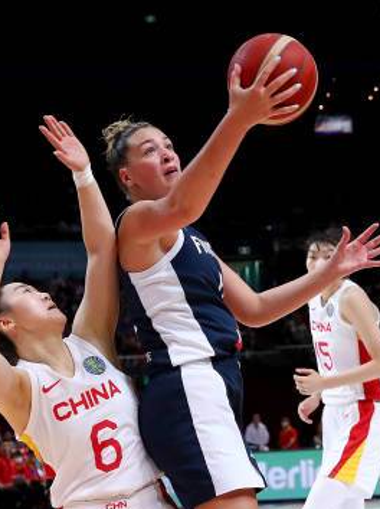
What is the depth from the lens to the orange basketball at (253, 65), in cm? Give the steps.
Edge pixels: (249, 39), (306, 110)
Physical size parallel to the image plane ~ 25.6 cm
Size in the image = sqrt((306 - 249)**2 + (110 - 39)**2) = 91 px
Focal length ~ 1240 px
Depth = focal length * physical size / size in the image = 1240 * 25.6 / 91 = 348.8 cm
